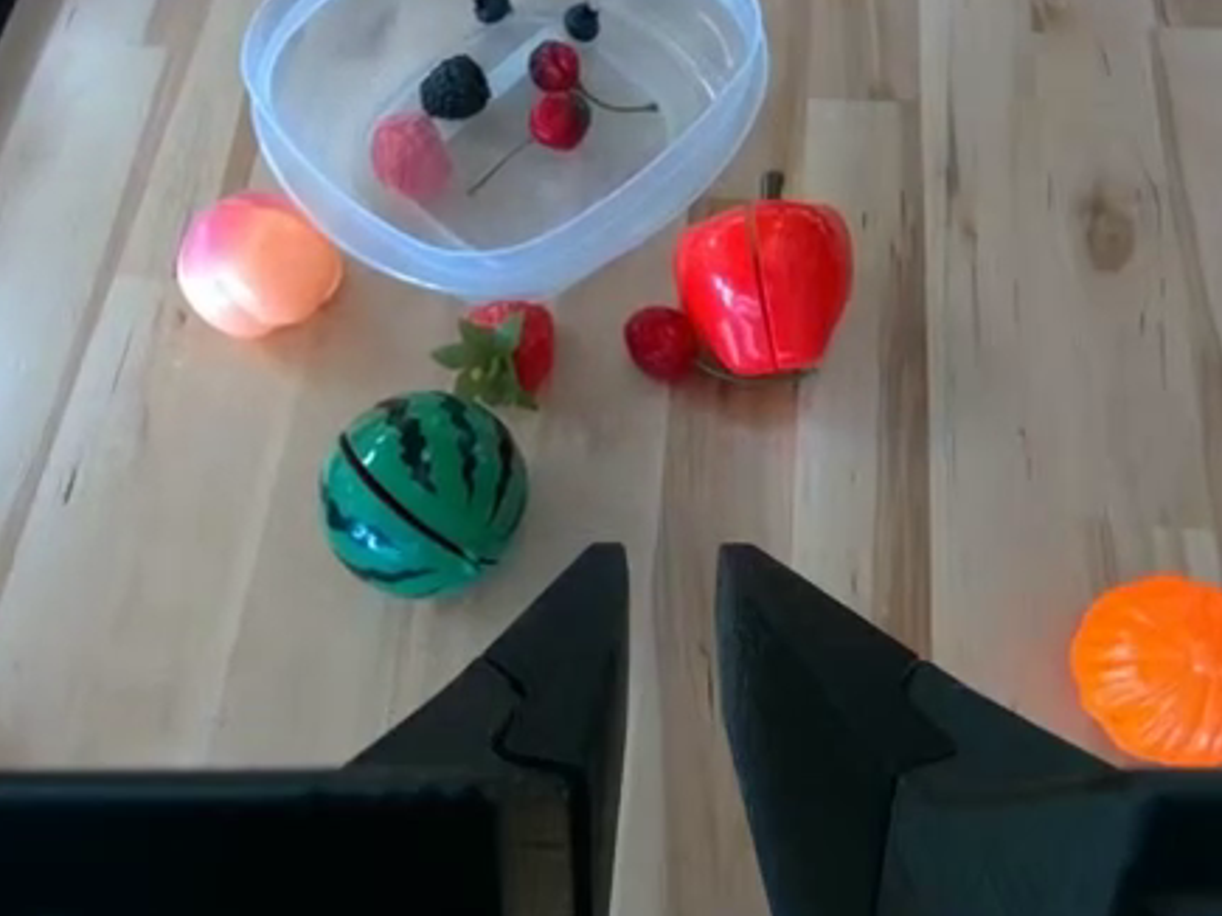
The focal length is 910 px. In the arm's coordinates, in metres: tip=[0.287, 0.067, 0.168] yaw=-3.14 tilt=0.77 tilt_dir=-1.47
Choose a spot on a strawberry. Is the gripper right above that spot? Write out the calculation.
Strawberry: at (501, 358)
Going straight down, the gripper lands at: (699, 738)
Error right in the image ~ -0.061 m
Error up in the image ~ 0.118 m
Image right, in the arm's axes = (cos(yaw), sin(yaw)) = (cos(-3.14), sin(-3.14)) = (-1.000, -0.002)
Image up, in the arm's axes = (-sin(yaw), cos(yaw)) = (0.002, -1.000)
Move = error right * image right + error up * image up = -0.061 * (-1.000, -0.002) + 0.118 * (0.002, -1.000) = (0.061, -0.118) m
Goal = tip + move = (0.287, 0.067) + (0.061, -0.118) = (0.348, -0.051) m
Length of the move = sqrt(0.061**2 + (-0.118)**2) = 0.133 m
Lined up (within 0.02 m)? 0.133 >= 0.02, so no
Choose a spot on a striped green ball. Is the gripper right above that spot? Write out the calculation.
Striped green ball: at (425, 479)
Going straight down, the gripper lands at: (699, 738)
Error right in the image ~ -0.073 m
Error up in the image ~ 0.063 m
Image right, in the arm's axes = (cos(yaw), sin(yaw)) = (cos(-3.14), sin(-3.14)) = (-1.000, -0.002)
Image up, in the arm's axes = (-sin(yaw), cos(yaw)) = (0.002, -1.000)
Move = error right * image right + error up * image up = -0.073 * (-1.000, -0.002) + 0.063 * (0.002, -1.000) = (0.073, -0.063) m
Goal = tip + move = (0.287, 0.067) + (0.073, -0.063) = (0.360, 0.004) m
Length of the move = sqrt(0.073**2 + (-0.063)**2) = 0.096 m
Lined up (within 0.02 m)? 0.096 >= 0.02, so no
